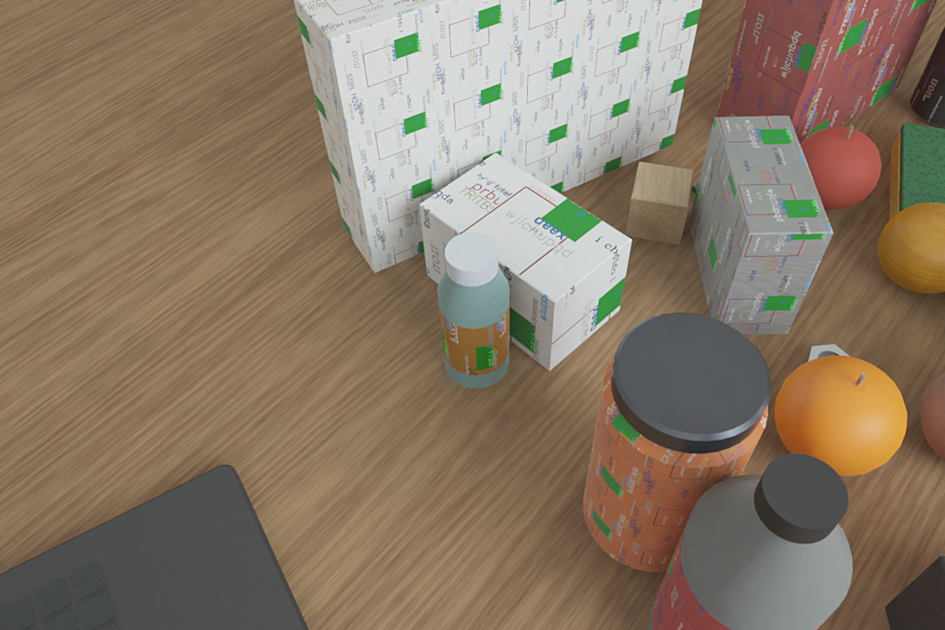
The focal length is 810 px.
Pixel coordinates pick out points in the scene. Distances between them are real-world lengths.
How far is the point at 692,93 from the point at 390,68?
0.343m

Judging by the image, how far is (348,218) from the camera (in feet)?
1.946

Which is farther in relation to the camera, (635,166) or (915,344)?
(635,166)

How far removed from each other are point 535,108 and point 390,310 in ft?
0.565

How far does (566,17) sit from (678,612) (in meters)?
0.358

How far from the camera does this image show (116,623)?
0.425 metres

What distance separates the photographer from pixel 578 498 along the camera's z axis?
1.558 feet

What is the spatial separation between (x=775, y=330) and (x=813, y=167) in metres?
0.132

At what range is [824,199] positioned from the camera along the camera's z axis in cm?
59.0

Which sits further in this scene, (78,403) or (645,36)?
(645,36)

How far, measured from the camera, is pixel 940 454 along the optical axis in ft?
1.516

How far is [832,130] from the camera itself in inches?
23.16

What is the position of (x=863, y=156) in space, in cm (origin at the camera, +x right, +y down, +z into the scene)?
(27.8, -11.2, 57.3)

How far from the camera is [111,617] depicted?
1.400ft

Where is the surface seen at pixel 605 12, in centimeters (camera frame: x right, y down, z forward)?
(8.7, -19.8, 52.8)

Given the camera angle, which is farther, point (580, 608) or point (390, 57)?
point (390, 57)

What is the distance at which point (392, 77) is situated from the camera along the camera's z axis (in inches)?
18.79
